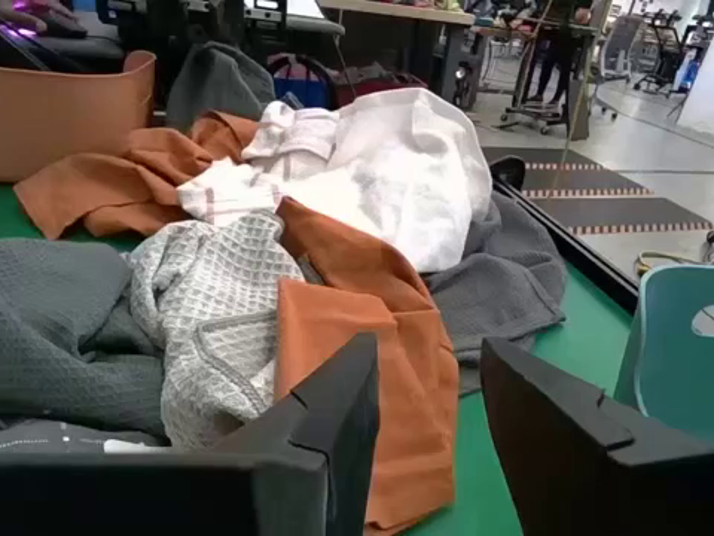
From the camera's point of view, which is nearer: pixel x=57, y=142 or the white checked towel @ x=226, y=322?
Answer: white checked towel @ x=226, y=322
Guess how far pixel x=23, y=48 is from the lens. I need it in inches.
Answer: 24.3
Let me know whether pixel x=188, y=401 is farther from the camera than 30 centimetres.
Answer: No
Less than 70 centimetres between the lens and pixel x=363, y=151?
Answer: Yes
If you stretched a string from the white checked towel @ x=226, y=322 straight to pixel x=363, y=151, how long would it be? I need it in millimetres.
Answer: 227
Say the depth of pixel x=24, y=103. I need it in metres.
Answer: 0.476
